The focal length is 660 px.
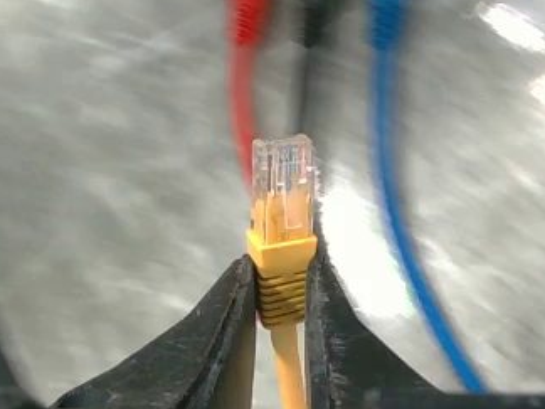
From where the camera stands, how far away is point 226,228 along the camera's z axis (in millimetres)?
283

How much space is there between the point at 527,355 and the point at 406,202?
0.228ft

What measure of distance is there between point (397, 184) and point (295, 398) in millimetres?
115

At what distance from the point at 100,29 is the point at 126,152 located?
2.49 inches

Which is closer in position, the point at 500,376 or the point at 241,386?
the point at 241,386

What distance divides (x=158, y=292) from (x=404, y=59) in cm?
14.5

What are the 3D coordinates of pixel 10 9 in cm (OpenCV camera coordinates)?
(-13.6, -10.2, 34.7)

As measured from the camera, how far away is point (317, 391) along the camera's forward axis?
81 millimetres

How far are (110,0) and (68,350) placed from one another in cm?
16.8

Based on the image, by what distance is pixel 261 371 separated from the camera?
27.1 centimetres

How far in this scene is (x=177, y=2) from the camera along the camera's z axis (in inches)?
11.88

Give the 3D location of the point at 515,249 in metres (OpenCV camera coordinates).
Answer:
(0.086, 0.016, 0.231)

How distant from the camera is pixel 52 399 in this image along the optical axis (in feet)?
1.04

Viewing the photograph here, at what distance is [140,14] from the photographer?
0.31 meters

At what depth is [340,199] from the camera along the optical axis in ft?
0.86

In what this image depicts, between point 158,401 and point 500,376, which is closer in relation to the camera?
point 158,401

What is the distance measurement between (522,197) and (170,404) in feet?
0.62

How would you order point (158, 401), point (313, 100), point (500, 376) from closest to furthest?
point (158, 401) → point (500, 376) → point (313, 100)

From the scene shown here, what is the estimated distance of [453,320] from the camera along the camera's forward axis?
0.784 feet

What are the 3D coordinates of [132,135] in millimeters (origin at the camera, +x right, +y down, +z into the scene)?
(-65, -32, 308)

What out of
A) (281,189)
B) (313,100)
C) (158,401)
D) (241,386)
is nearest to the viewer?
(158,401)

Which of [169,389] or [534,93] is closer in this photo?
[169,389]

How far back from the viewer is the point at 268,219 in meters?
0.14
